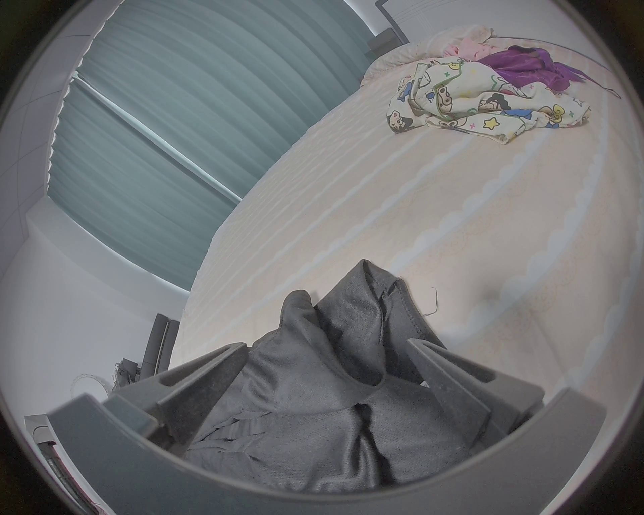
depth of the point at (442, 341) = 9.8 centimetres
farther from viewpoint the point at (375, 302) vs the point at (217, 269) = the point at (217, 269)
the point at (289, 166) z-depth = 66.0 centimetres
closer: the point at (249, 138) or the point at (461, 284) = the point at (461, 284)
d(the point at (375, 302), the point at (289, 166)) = 69.0 centimetres
